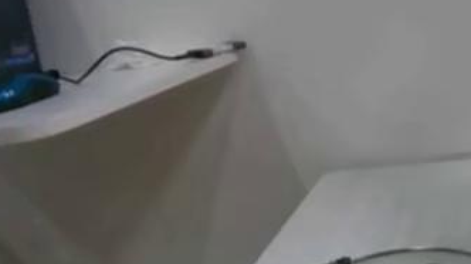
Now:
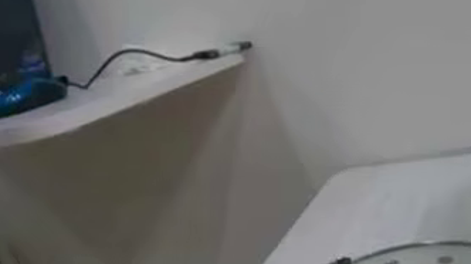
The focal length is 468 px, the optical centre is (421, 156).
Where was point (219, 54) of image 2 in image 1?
[213, 53]
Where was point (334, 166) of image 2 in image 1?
[323, 167]
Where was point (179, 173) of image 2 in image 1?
[168, 169]
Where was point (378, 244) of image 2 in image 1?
[368, 248]
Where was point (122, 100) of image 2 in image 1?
[117, 99]
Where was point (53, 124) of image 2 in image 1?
[49, 124]
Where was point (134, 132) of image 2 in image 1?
[123, 126]
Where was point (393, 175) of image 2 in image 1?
[382, 178]
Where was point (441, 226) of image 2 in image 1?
[429, 232]
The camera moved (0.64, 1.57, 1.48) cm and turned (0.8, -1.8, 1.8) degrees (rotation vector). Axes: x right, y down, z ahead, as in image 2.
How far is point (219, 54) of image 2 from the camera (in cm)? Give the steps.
In image 1: (213, 53)
Lens distortion: small
With the camera's turn undone = (213, 53) rotated by (-0.8, 1.8, -1.8) degrees = (228, 67)
Shift in y = 67 - 54 = 13 px
Pixels from centre = 67 - 156 = -89 px
Depth = (focal length * move down - pixels from centre * move ahead) / shift = (468 * 1.57 - (-89) * 1.48) / 13 = (734.76 - (-131.72)) / 13 = 866.48 / 13 = 66.7 cm
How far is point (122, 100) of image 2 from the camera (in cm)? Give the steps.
In image 1: (117, 99)
Lens distortion: small
With the camera's turn undone = (117, 99) rotated by (-0.8, 1.8, -1.8) degrees = (136, 116)
Shift in y = 116 - 100 = 16 px
Pixels from centre = 116 - 156 = -40 px
Depth = (focal length * move down - pixels from centre * move ahead) / shift = (468 * 1.57 - (-40) * 1.48) / 16 = (734.76 - (-59.2)) / 16 = 793.96 / 16 = 49.6 cm
